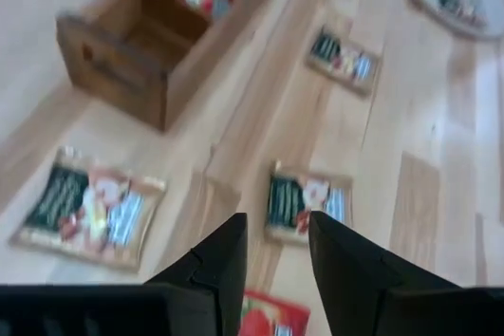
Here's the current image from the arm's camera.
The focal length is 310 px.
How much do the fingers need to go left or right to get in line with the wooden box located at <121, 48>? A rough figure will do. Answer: left: 9 centimeters
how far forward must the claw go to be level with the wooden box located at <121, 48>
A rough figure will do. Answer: 10 centimeters
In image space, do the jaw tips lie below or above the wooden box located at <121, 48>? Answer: below
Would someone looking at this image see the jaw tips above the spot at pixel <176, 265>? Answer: yes
